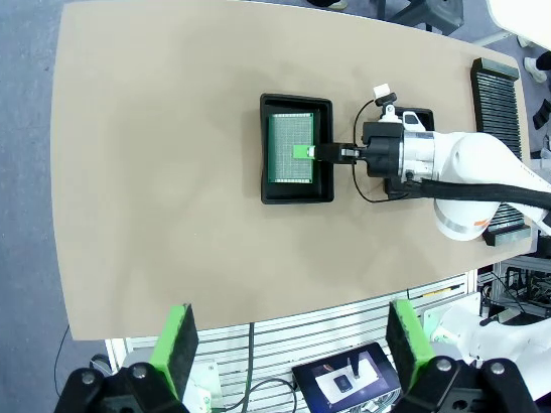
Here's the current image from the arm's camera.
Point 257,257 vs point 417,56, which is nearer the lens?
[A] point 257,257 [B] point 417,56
[A]
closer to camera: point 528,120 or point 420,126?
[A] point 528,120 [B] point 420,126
[B]
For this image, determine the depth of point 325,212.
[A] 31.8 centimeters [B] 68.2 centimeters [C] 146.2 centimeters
[B]
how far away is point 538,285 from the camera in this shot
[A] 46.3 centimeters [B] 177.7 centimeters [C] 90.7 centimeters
[B]
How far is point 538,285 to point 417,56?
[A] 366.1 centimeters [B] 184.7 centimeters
[B]
